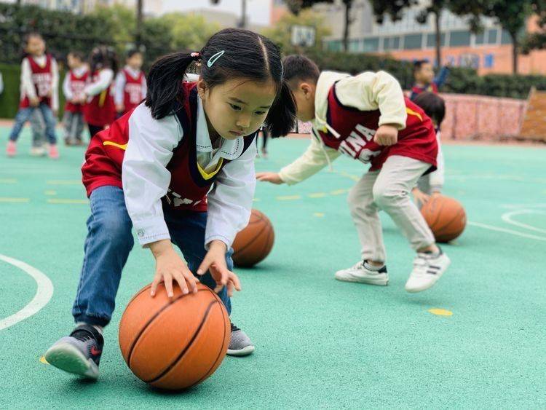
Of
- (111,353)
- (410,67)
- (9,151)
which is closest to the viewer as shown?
(111,353)

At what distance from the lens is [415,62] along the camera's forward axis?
10.2 m

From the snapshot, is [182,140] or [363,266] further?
[363,266]

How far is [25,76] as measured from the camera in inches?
476

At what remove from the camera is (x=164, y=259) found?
110 inches

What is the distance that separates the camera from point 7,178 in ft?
32.5

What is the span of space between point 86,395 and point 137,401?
20 centimetres

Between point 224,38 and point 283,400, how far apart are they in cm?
143

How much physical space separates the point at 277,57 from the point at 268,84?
162mm

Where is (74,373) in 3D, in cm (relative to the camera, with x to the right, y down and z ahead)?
(-75, 64, 274)

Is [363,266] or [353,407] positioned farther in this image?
[363,266]

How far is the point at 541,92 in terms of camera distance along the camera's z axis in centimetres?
3209

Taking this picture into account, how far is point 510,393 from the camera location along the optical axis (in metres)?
2.99

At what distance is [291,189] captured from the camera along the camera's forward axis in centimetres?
1060

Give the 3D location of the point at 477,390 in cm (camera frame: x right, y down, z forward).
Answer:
(85, 77, 301)

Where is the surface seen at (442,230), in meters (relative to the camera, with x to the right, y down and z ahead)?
(1.57, 0.24, 6.69)

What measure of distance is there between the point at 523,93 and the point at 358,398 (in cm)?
3560

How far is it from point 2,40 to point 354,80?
20965 millimetres

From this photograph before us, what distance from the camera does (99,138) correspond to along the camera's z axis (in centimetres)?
321

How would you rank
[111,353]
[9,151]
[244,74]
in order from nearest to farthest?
[244,74], [111,353], [9,151]

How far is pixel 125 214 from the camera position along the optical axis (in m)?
2.90

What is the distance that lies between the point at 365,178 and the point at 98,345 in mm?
2780

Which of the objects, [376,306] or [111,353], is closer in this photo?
[111,353]
